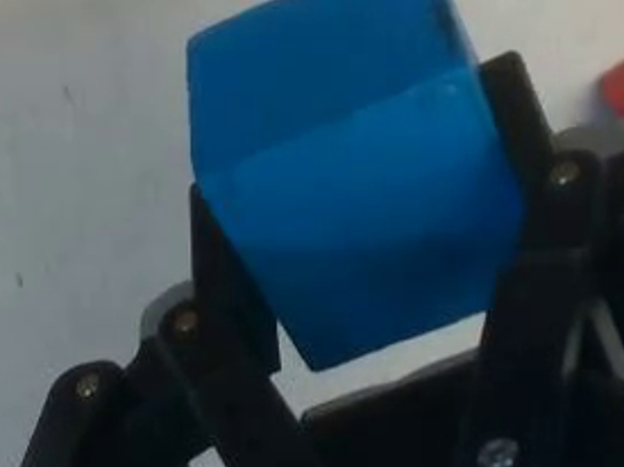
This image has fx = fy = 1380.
Operator: distance from camera to the point at column 493, row 51?
[A] 43 centimetres
[B] 62 centimetres
Robot: A
Operator: Range to the point at column 146, row 211?
[A] 45 centimetres
[B] 74 centimetres
[C] 123 centimetres
Robot: A
Operator: Tell me the distance from the camera to the point at column 282, row 379.
[A] 11 centimetres
[B] 24 centimetres
[C] 49 centimetres
Robot: C
Operator: How far does the camera sit from the point at column 87, row 116?
[A] 24 centimetres
[B] 78 centimetres
[C] 43 centimetres
Robot: C
